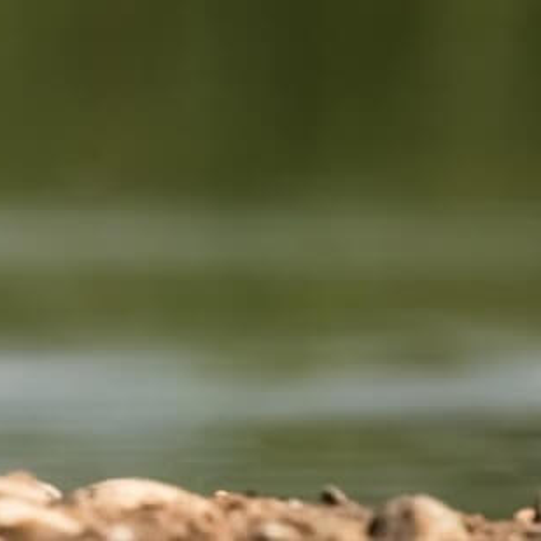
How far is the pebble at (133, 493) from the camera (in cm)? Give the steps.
Opposite edges: (74, 499), (206, 499)
Real size ≈ 32.1 cm
Size in the image = 206 - 74 = 132 px
Focal length ≈ 4670 px
Depth = focal length × real size / size in the image = 4670 × 32.1 / 132 = 1135.7 cm
